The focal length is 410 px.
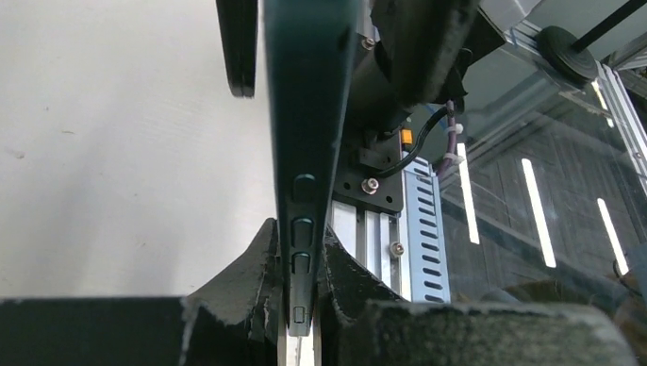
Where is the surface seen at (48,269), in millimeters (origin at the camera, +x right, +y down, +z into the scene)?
(-147, 46, 211)

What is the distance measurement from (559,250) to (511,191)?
0.078 m

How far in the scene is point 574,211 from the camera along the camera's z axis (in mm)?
488

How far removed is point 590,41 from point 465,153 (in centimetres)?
38.0

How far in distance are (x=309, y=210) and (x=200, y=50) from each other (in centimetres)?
29.3

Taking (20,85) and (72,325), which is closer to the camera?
(72,325)

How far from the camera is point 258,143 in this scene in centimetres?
31.3

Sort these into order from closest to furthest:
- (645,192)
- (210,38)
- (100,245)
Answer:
(100,245) → (210,38) → (645,192)

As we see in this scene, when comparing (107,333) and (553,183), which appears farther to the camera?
(553,183)

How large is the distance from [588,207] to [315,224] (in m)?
0.534

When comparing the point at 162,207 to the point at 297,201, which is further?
the point at 162,207

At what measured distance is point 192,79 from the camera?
12.26 inches

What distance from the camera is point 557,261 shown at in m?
0.428

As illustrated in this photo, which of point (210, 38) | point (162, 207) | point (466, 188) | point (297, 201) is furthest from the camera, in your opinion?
point (466, 188)

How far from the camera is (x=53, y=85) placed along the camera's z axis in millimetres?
257

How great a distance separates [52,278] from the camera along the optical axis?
210mm

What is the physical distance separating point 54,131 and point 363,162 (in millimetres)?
222

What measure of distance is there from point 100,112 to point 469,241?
319mm

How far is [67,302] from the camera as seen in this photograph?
0.034 meters

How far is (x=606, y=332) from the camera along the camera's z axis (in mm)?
34

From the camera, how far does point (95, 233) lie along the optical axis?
0.754 feet

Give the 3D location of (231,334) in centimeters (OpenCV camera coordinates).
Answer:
(-1.0, 1.7, 4.5)

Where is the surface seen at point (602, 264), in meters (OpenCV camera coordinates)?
(0.308, 0.090, 0.464)
